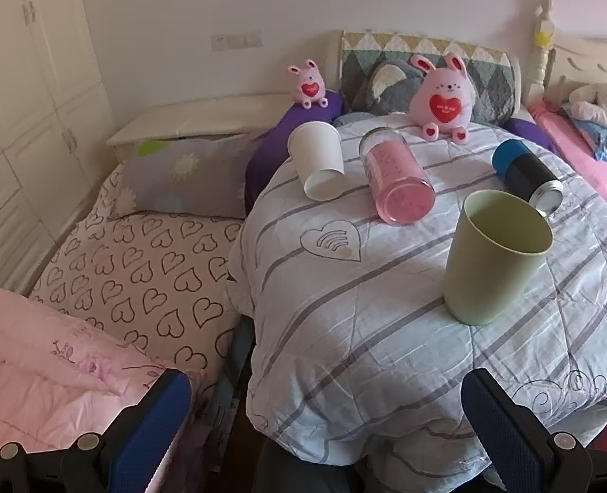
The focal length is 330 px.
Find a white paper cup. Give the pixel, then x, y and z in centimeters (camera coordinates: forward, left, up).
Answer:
(317,161), at (38.2, -1.6, 10.1)

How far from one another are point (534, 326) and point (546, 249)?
0.098 meters

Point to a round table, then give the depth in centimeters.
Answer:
(384, 352), 26.0 centimeters

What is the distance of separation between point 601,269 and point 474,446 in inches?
10.83

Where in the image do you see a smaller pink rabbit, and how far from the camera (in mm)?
(308,83), 993 mm

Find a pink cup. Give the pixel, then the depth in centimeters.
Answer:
(397, 176), 33.0 centimeters

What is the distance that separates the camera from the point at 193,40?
1.345 meters

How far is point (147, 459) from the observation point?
71mm

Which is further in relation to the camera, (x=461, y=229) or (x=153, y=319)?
(x=153, y=319)

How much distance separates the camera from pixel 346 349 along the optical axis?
0.896ft

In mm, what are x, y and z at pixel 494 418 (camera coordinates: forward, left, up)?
(76, -57, -51)

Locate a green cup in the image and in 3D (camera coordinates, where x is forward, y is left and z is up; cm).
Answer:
[493, 259], at (20.4, -13.4, -0.7)

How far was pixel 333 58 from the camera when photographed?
3.632ft

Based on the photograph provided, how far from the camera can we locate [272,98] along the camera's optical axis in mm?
1448

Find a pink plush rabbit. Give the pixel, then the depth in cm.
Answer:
(443,100), 49.3 cm

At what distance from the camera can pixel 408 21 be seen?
1062 mm

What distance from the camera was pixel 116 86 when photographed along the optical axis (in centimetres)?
159.5

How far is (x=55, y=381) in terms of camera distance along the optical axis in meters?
0.463

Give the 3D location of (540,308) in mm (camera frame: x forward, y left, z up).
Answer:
(261, -236, -57)

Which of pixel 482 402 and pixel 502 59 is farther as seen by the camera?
pixel 502 59

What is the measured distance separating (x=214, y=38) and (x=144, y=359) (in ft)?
4.737

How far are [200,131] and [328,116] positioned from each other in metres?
0.582

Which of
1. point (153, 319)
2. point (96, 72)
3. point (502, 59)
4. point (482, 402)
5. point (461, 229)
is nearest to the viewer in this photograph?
point (482, 402)
